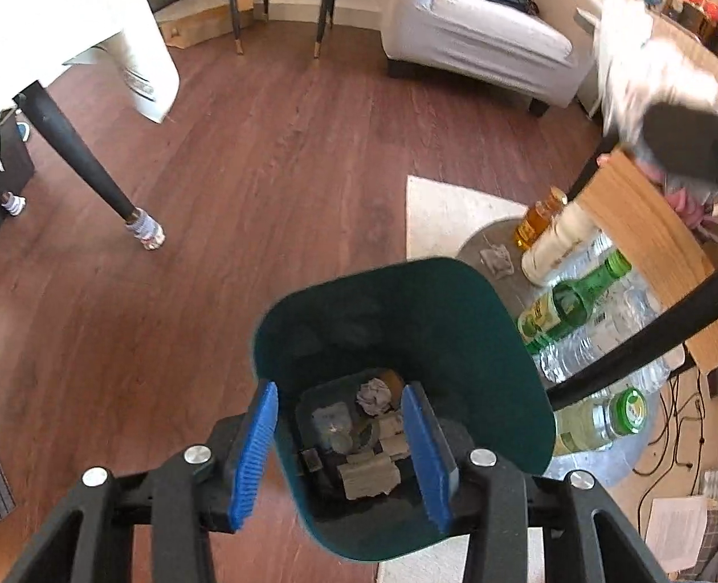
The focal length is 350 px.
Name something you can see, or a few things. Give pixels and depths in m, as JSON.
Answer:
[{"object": "green bin", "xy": [482, 333], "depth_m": 0.335}]

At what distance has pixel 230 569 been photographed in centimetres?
36.2

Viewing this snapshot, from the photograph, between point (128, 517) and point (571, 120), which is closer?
point (128, 517)

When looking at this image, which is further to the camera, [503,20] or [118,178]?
[503,20]

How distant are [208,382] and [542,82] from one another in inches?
49.16

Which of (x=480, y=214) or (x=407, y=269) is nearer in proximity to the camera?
(x=407, y=269)

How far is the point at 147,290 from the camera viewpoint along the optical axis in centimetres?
55.4

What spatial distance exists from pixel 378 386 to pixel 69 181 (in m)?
0.911

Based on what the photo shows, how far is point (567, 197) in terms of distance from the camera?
462 millimetres

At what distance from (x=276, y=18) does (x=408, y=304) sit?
1638 mm

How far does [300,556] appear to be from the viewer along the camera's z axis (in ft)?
1.285

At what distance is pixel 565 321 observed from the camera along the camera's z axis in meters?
0.363

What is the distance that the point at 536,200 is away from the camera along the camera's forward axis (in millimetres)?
826

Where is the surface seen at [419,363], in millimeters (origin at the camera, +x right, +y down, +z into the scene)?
(84, 98, 469)

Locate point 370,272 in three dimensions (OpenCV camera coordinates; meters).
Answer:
(0.009, -0.016, 0.290)

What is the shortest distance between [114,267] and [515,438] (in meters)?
0.710

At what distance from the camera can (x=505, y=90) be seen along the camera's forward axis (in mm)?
1157

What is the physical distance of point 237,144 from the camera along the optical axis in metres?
0.765
